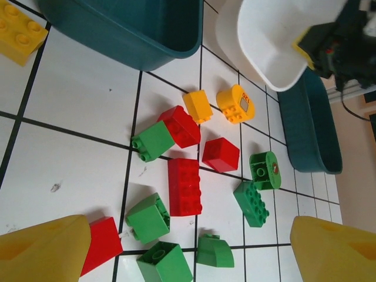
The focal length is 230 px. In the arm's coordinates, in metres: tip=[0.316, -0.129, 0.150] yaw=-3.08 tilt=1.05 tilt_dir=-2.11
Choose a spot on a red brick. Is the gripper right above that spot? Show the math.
Red brick: at (107, 243)
Spot straight below the gripper: (70, 224)
Offset right in the image ≈ 0.026 m
Offset up in the image ≈ -0.015 m
Image right, in the arm's axes = (cos(yaw), sin(yaw)) = (cos(-3.08), sin(-3.08)) = (-0.998, -0.062)
Image up, in the arm's axes = (-sin(yaw), cos(yaw)) = (0.062, -0.998)
Move = offset right * image right + offset up * image up = 0.026 * (-0.998, -0.062) + (-0.015) * (0.062, -0.998) = (-0.027, 0.013) m
New position = tip + move = (0.316, -0.129) + (-0.027, 0.013) = (0.289, -0.116) m
Distance to move = sqrt((-0.027)^2 + 0.013^2) = 0.030 m
Lined up (within 0.02 m)? 0.030 >= 0.02, so no
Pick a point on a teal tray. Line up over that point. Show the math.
Teal tray: at (135, 35)
Spot straight below the gripper: (70, 224)
Offset right in the image ≈ 0.005 m
Offset up in the image ≈ 0.151 m
Image right, in the arm's axes = (cos(yaw), sin(yaw)) = (cos(-3.08), sin(-3.08)) = (-0.998, -0.062)
Image up, in the arm's axes = (-sin(yaw), cos(yaw)) = (0.062, -0.998)
Move = offset right * image right + offset up * image up = 0.005 * (-0.998, -0.062) + 0.151 * (0.062, -0.998) = (0.004, -0.151) m
New position = tip + move = (0.316, -0.129) + (0.004, -0.151) = (0.320, -0.280) m
Distance to move = sqrt(0.004^2 + (-0.151)^2) = 0.151 m
Lined up already (within 0.02 m)? 0.151 >= 0.02, so no
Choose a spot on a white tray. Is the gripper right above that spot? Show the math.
White tray: at (276, 53)
Spot straight below the gripper: (70, 224)
Offset right in the image ≈ 0.266 m
Offset up in the image ≈ 0.279 m
Image right, in the arm's axes = (cos(yaw), sin(yaw)) = (cos(-3.08), sin(-3.08)) = (-0.998, -0.062)
Image up, in the arm's axes = (-sin(yaw), cos(yaw)) = (0.062, -0.998)
Move = offset right * image right + offset up * image up = 0.266 * (-0.998, -0.062) + 0.279 * (0.062, -0.998) = (-0.248, -0.295) m
New position = tip + move = (0.316, -0.129) + (-0.248, -0.295) = (0.068, -0.424) m
Distance to move = sqrt((-0.248)^2 + (-0.295)^2) = 0.385 m
Lined up (within 0.02 m)? 0.385 >= 0.02, so no
